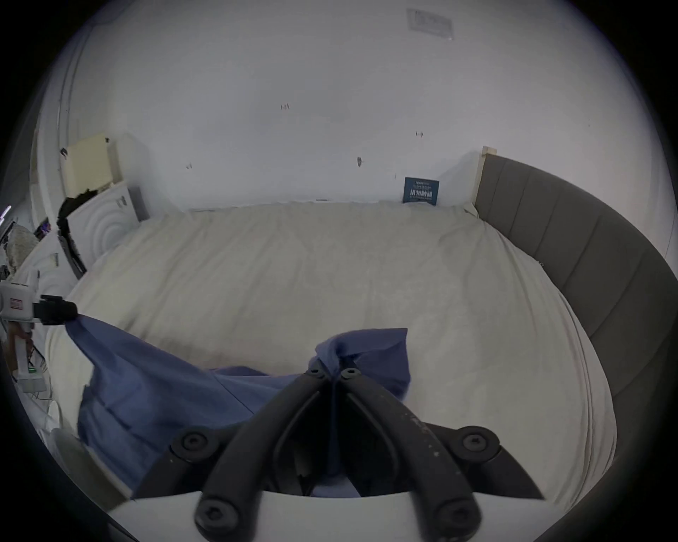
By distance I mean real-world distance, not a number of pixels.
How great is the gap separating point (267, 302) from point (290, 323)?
74 mm

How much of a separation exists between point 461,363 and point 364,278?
0.254 metres

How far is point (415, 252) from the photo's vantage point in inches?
19.84

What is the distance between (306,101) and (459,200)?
0.893 metres

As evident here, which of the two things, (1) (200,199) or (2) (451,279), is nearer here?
(2) (451,279)

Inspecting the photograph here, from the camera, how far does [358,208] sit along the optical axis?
2.607 feet

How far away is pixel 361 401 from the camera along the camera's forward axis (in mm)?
68

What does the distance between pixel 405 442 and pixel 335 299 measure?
1.114 ft

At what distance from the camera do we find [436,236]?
0.578 m

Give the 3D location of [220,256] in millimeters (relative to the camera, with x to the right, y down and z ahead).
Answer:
(-340, -45, 513)

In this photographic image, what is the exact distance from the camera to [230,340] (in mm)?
305

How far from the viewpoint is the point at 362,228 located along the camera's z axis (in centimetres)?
62.9

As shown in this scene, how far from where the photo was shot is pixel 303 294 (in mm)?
395

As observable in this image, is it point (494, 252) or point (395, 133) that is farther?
point (395, 133)

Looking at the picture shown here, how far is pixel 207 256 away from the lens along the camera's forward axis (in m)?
0.516

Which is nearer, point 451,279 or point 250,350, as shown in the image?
point 250,350

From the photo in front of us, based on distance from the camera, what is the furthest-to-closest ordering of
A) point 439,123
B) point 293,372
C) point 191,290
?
point 439,123 > point 191,290 > point 293,372

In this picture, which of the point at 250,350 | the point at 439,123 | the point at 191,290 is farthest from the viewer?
the point at 439,123

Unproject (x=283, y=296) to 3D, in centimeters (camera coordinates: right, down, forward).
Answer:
(-11.2, 5.1, 38.8)

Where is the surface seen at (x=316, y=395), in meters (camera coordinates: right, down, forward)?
(-0.009, 0.051, 0.073)

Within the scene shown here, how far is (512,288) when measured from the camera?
36.0 centimetres

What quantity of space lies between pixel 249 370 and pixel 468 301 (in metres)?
0.420

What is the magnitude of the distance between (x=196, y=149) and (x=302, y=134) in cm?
63.8
